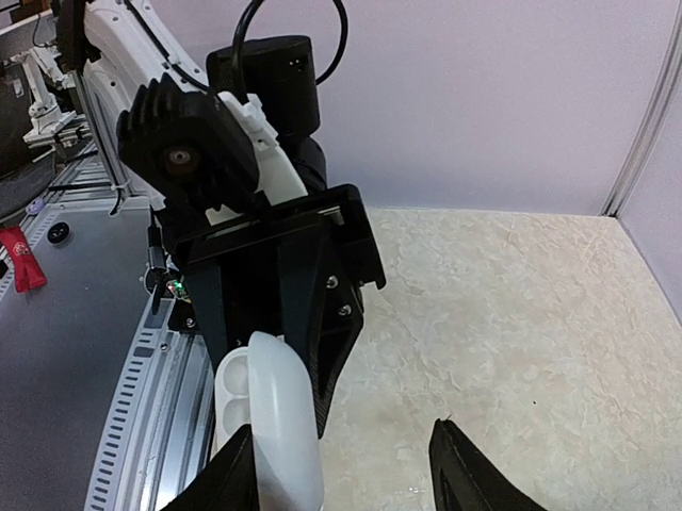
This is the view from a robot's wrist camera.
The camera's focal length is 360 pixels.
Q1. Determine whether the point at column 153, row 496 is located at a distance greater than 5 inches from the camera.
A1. yep

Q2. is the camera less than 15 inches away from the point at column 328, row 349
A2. yep

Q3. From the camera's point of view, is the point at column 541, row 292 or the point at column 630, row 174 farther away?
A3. the point at column 630, row 174

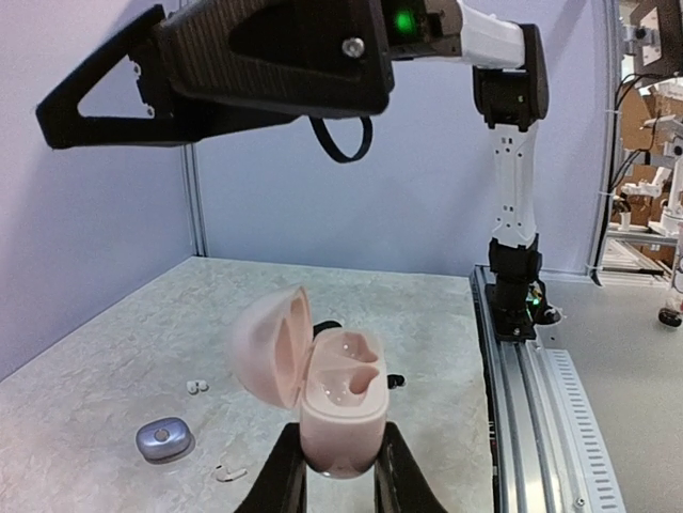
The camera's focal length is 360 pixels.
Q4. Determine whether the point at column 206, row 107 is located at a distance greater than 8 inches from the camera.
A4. nope

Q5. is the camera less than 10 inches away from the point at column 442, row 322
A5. nope

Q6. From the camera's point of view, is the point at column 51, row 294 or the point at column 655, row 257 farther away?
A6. the point at column 655, row 257

